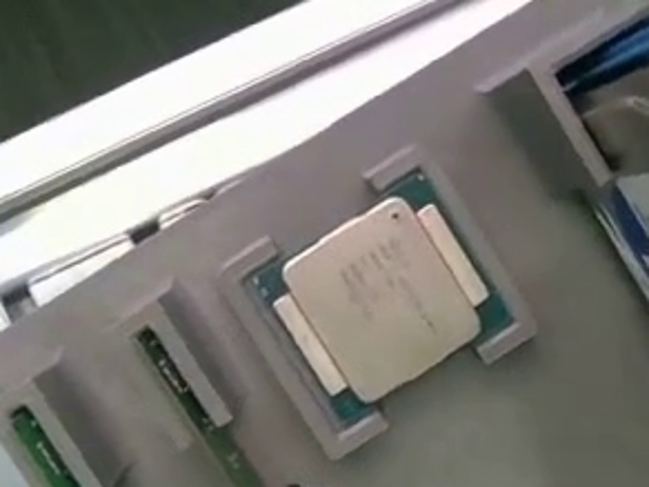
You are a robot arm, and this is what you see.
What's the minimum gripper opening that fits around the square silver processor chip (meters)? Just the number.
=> 0.037
